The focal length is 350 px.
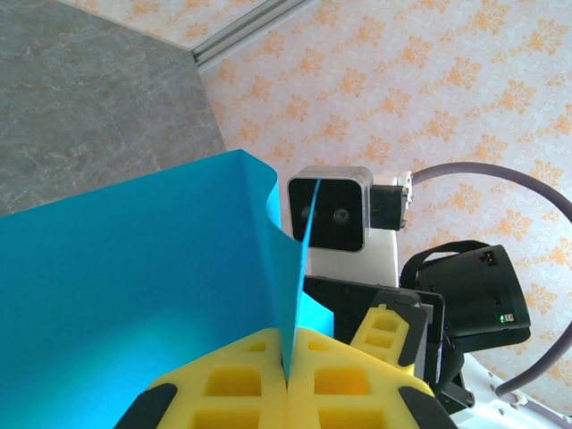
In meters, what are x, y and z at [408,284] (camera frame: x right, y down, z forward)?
(0.097, 0.053, 0.266)

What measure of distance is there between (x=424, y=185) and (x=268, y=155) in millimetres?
334

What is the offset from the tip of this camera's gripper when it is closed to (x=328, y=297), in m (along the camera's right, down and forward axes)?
(0.025, 0.011, 0.102)

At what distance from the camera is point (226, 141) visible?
2.707ft

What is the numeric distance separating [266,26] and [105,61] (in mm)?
357

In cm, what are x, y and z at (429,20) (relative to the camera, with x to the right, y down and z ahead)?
(26.3, -34.8, 62.1)

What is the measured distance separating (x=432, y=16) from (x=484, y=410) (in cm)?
61.9

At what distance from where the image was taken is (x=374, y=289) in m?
0.18

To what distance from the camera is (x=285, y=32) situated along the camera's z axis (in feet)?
2.39

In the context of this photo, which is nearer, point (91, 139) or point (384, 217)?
point (384, 217)

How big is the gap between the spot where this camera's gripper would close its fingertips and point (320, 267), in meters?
0.12

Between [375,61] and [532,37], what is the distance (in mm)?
246

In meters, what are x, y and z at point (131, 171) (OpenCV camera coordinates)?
(-0.214, -0.063, 0.500)

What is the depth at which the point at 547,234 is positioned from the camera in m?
0.60

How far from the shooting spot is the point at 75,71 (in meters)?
0.46

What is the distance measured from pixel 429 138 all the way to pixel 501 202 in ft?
0.56

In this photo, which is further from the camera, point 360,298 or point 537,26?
point 537,26

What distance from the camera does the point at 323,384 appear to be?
71 mm

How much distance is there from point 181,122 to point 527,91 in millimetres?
586

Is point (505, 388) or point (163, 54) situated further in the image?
point (163, 54)

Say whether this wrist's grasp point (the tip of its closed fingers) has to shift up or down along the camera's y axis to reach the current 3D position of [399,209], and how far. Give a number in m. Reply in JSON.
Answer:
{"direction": "up", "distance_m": 0.038}

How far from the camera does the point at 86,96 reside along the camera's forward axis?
46.7 cm

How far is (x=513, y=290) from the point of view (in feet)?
0.71

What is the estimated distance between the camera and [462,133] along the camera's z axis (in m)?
0.61

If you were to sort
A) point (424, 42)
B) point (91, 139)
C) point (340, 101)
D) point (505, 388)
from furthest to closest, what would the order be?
point (340, 101), point (424, 42), point (91, 139), point (505, 388)

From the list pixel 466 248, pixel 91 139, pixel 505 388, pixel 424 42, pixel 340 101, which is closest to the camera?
pixel 466 248

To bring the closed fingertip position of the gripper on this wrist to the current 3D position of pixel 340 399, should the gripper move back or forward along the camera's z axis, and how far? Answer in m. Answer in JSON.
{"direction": "back", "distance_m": 0.034}
